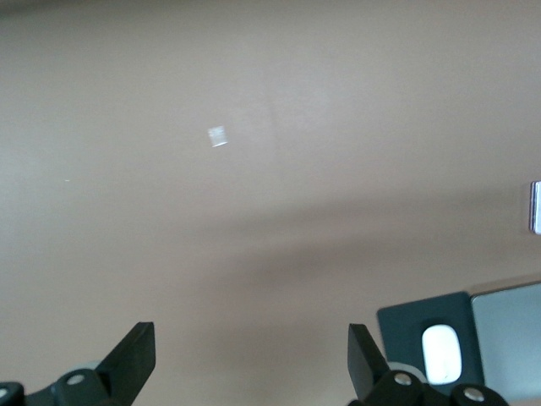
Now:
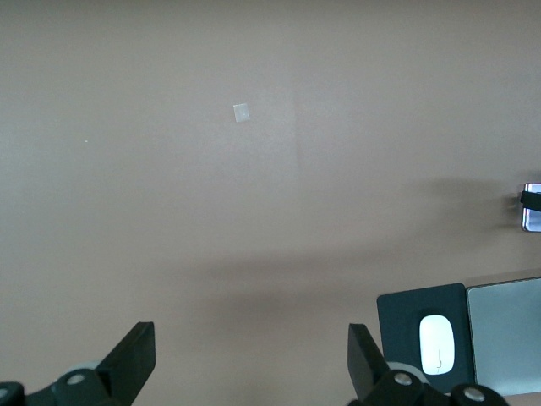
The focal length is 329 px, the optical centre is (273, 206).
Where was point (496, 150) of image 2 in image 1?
[497, 148]
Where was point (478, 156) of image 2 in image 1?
[476, 158]
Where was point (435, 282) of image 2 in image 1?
[437, 292]
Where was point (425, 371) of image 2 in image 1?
[430, 379]
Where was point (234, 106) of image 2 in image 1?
[210, 131]
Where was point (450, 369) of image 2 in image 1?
[457, 377]
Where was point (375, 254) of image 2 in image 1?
[371, 268]
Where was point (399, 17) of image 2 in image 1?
[378, 12]
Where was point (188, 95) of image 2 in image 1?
[162, 123]
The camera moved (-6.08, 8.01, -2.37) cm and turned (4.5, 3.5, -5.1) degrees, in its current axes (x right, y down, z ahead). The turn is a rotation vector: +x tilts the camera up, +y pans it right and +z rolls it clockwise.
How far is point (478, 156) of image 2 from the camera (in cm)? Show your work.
Match in image 1: (476, 158)
Lens distortion: small
With the camera's turn undone = (476, 158) rotated by (-4.5, -3.5, 5.1) degrees = (450, 202)
Parallax in y = 202 - 156 = 46 px
Pixels from centre = 202 - 206 = -4 px
Depth = (focal length × move down - pixels from centre × move ahead) / parallax = (329 × 8.01 - (-4) × (-2.37)) / 46 = (2635.29 - 9.48) / 46 = 2625.81 / 46 = 57.1 cm
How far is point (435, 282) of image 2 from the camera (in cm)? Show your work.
Match in image 1: (437, 292)
Lens distortion: small
With the camera's turn undone = (437, 292) rotated by (-4.5, -3.5, 5.1) degrees = (407, 331)
Parallax in y = 331 - 282 = 49 px
Pixels from centre = 331 - 206 = 125 px
Depth = (focal length × move down - pixels from centre × move ahead) / parallax = (329 × 8.01 - 125 × (-2.37)) / 49 = (2635.29 - (-296.25)) / 49 = 2931.54 / 49 = 59.8 cm
